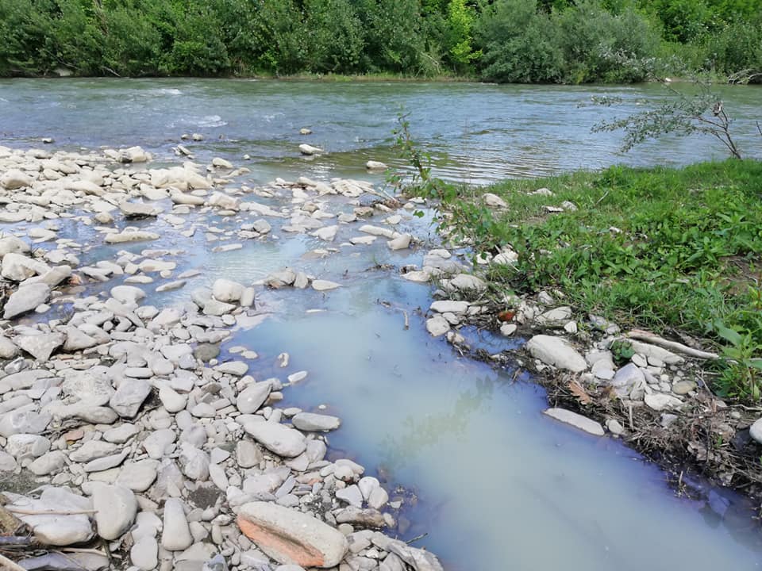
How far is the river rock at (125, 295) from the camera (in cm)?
432.8
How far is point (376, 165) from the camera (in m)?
9.141
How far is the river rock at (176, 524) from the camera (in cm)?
227.7
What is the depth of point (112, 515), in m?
2.283
